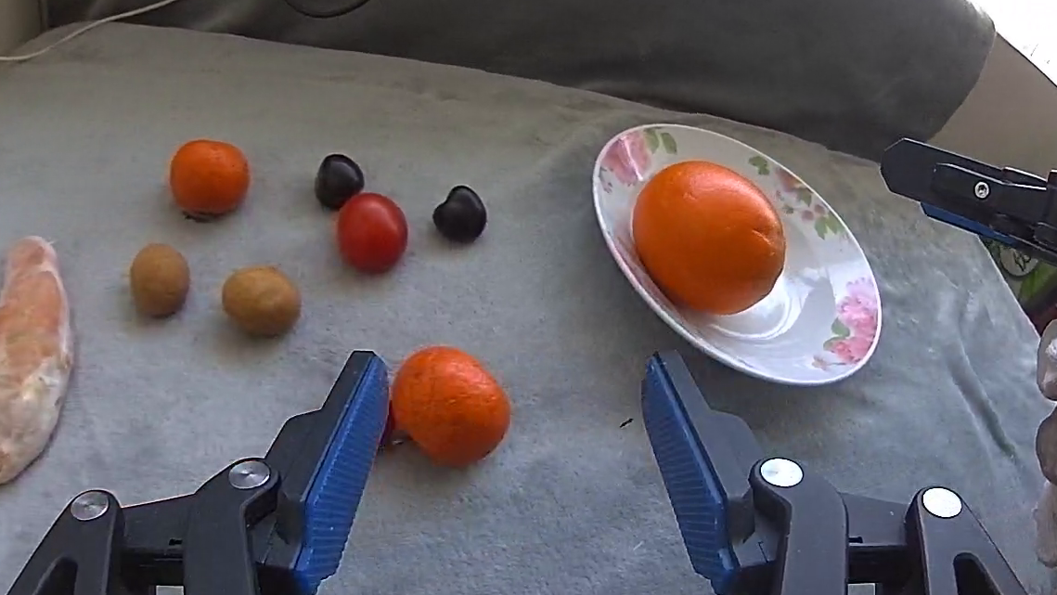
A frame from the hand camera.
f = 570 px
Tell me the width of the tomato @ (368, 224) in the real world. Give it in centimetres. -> Something like 2.9 centimetres.
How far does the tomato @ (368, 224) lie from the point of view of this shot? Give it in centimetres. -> Estimated at 22.6 centimetres.
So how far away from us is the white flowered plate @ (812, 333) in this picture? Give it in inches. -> That's 10.2 inches.
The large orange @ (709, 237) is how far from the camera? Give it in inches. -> Depth: 8.9 inches.
